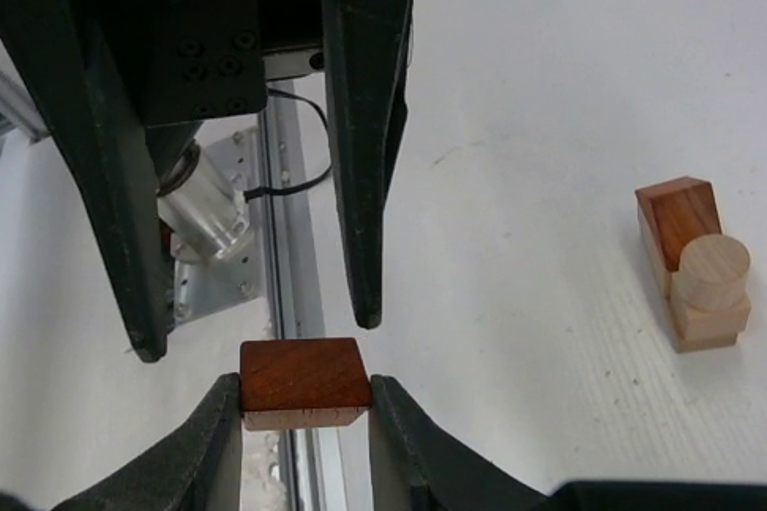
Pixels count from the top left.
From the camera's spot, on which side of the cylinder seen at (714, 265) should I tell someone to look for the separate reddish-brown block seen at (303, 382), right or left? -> Left.
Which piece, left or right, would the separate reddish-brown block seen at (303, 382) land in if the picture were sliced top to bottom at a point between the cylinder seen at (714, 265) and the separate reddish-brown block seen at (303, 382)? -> Left.
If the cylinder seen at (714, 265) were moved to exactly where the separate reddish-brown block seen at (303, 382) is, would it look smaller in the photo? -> No.
